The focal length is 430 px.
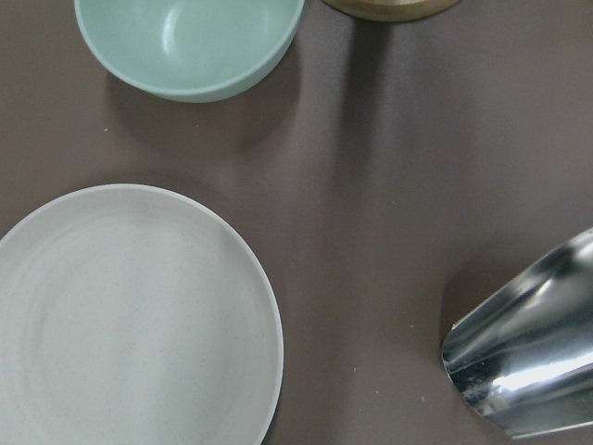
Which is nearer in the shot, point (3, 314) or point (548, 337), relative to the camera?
point (548, 337)

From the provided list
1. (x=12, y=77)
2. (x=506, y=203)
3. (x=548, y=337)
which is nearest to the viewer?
(x=548, y=337)

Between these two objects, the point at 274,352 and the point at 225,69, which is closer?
the point at 274,352

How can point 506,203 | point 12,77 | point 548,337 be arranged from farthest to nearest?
point 12,77
point 506,203
point 548,337

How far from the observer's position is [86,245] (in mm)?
280

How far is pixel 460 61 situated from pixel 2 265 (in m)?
0.319

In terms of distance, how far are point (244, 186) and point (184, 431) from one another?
0.517 feet

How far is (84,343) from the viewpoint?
10.84 inches

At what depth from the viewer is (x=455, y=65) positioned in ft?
0.918

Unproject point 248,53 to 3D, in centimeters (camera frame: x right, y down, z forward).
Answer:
(-3.2, -11.1, 28.4)

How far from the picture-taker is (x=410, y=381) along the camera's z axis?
0.260m

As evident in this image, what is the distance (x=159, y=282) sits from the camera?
0.909ft

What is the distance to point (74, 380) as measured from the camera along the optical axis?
10.73 inches

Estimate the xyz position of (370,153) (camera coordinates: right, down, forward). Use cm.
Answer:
(4.7, -4.4, 27.8)

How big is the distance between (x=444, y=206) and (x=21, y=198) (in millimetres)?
284

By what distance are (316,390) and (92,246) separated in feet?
0.562

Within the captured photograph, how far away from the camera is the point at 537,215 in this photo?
0.264 m

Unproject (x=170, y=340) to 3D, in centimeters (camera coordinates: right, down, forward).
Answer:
(-8.0, 7.6, 27.2)

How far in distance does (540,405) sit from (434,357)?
0.061 metres

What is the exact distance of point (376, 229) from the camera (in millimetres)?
272

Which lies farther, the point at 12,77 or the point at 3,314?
the point at 12,77

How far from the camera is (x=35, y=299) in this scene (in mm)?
275

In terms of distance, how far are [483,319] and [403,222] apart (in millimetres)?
72
